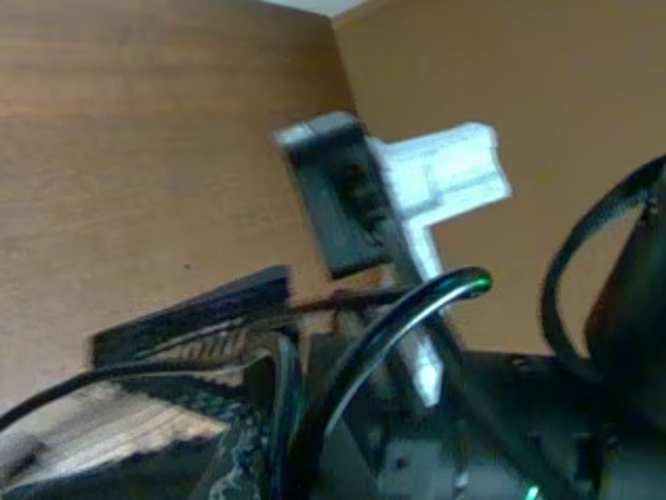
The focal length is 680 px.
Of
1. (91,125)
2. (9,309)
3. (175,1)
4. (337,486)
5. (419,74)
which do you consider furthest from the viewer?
(419,74)

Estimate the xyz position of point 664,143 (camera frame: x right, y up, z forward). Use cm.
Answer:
(41.5, 13.4, 86.5)

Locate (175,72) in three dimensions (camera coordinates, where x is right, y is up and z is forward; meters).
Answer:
(-0.163, 0.183, 0.685)

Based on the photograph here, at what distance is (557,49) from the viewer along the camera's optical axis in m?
0.904

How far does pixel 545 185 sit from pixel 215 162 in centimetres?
47.1

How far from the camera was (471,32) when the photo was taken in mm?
949

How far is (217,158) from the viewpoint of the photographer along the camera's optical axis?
71.5 cm

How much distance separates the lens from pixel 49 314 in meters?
0.500

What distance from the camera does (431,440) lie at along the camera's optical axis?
0.585 ft

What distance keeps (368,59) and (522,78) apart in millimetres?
229

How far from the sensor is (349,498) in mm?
70

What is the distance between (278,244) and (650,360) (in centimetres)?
61.1

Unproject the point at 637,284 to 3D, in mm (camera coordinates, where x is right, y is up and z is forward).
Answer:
(78, -9, 180)

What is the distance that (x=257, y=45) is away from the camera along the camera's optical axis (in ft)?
2.731

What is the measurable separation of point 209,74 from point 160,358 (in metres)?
0.538

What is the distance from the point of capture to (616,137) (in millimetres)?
890

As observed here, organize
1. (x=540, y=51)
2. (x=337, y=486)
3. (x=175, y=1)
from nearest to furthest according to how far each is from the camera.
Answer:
(x=337, y=486)
(x=175, y=1)
(x=540, y=51)

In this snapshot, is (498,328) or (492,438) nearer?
(492,438)

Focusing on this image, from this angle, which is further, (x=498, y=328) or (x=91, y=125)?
(x=498, y=328)

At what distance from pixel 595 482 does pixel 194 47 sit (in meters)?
0.638

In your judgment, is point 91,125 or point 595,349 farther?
point 91,125

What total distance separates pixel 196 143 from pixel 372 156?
21.20 inches

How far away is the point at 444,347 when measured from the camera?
20.0 centimetres
